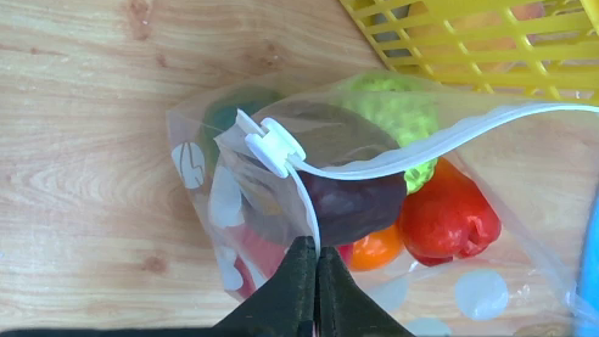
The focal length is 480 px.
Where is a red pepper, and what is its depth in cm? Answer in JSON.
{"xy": [448, 222], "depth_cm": 29.0}
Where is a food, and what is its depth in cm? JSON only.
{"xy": [380, 246], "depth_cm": 30.3}
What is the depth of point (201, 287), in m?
0.351
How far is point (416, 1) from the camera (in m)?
0.275
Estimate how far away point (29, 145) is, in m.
0.301
